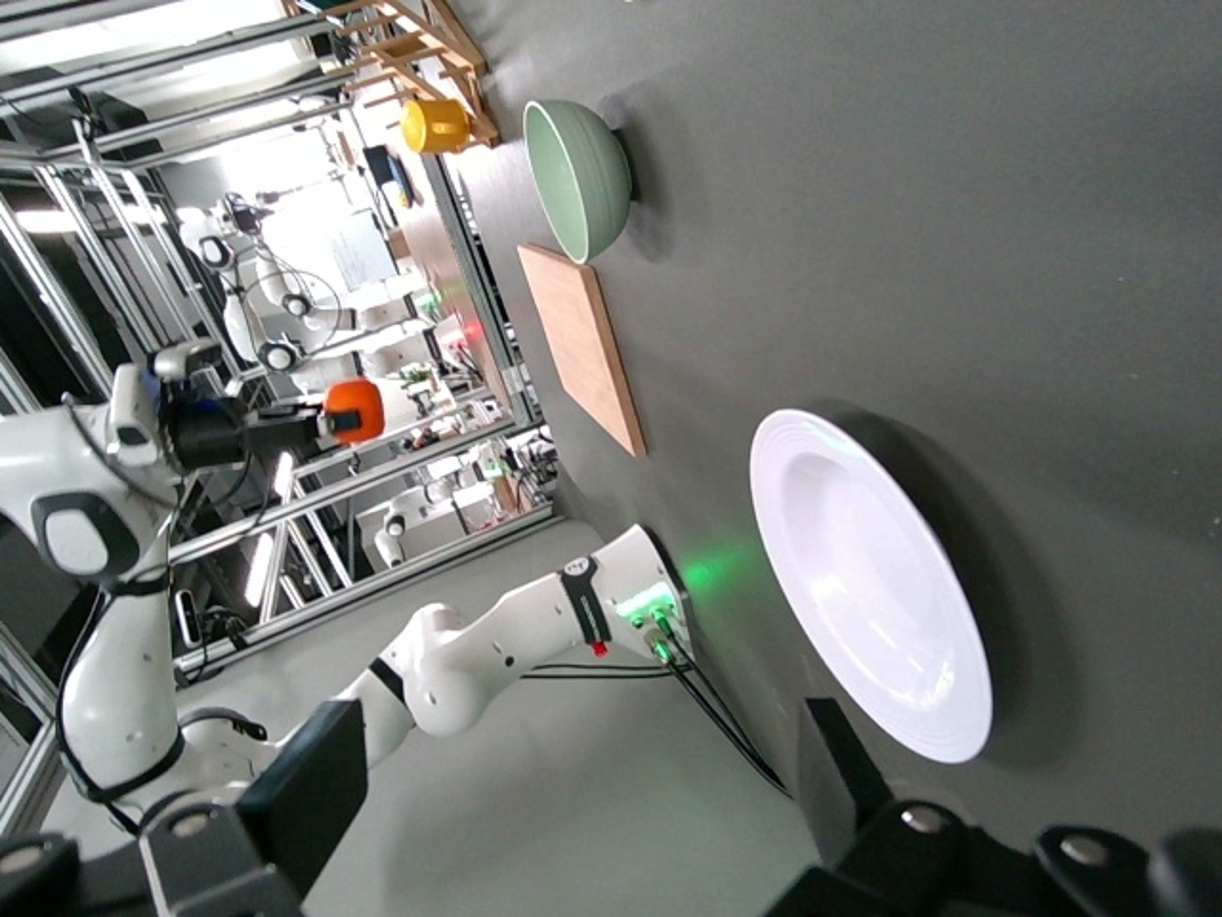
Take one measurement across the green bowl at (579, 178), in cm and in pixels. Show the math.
Real span ~ 11.6 cm
Edge pixels: (562, 100), (604, 249)
Apparent span = sqrt((604 - 562)**2 + (249 - 100)**2) = 155 px
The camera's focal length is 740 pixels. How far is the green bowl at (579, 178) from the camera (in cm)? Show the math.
Depth = focal length * real span / apparent span = 740 * 11.6 / 155 = 55.4 cm
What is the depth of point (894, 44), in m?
0.287
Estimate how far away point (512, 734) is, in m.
1.137
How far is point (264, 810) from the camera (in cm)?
11.4
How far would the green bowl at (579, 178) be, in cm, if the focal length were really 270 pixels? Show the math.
Depth = focal length * real span / apparent span = 270 * 11.6 / 155 = 20.2 cm
